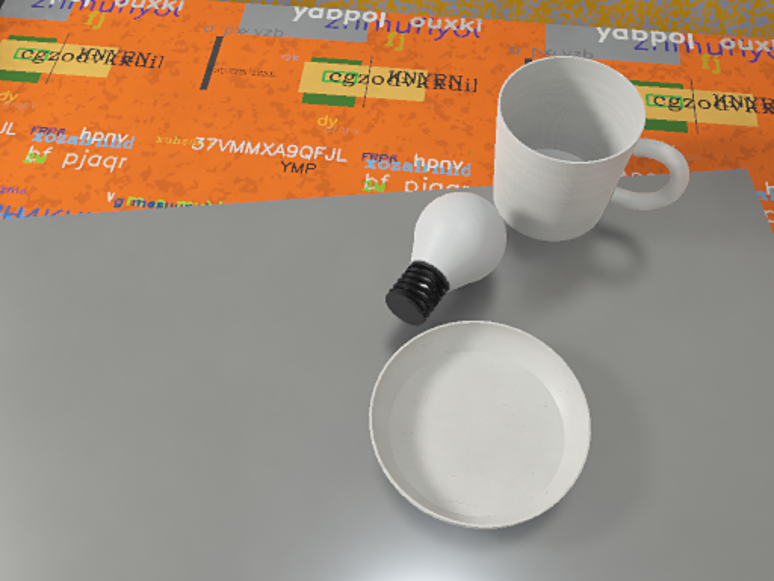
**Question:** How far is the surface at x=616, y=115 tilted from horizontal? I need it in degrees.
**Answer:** 86

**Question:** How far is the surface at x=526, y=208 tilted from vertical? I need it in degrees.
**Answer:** 4

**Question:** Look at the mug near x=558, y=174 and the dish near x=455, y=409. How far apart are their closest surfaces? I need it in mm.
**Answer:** 74

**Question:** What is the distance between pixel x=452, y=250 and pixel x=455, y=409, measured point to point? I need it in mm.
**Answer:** 84

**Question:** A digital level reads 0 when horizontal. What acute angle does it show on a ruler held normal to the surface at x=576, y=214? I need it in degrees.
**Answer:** 4

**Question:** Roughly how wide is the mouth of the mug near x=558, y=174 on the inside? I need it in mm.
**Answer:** 77

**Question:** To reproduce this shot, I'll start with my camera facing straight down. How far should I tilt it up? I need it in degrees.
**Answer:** 32

